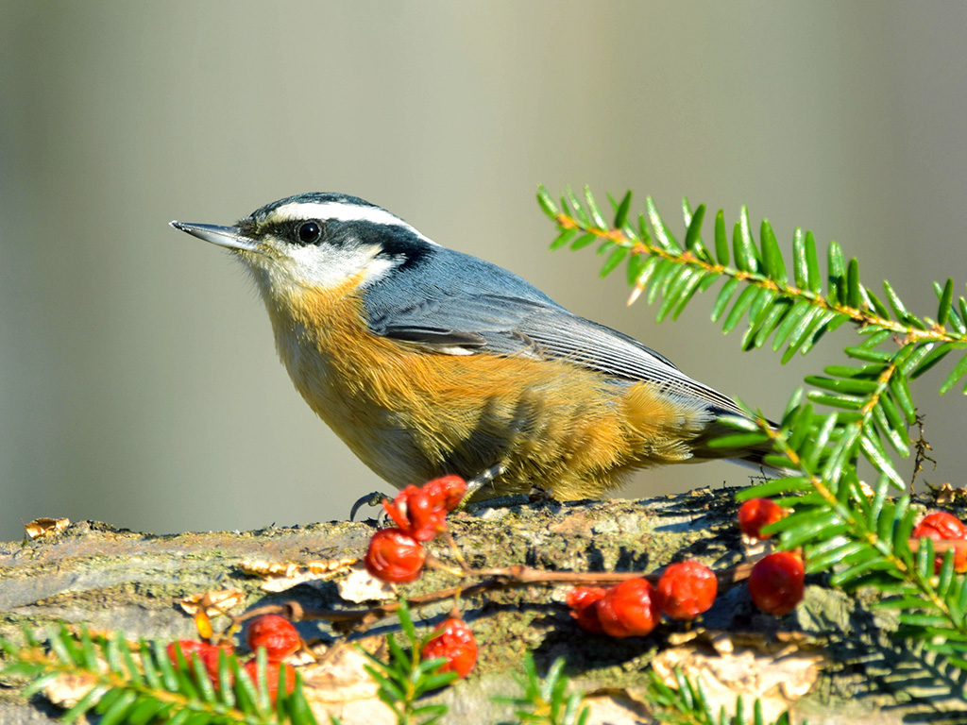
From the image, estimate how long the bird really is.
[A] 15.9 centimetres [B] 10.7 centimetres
B

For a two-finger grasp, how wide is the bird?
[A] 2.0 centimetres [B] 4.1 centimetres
B

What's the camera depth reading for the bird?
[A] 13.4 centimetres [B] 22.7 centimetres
B

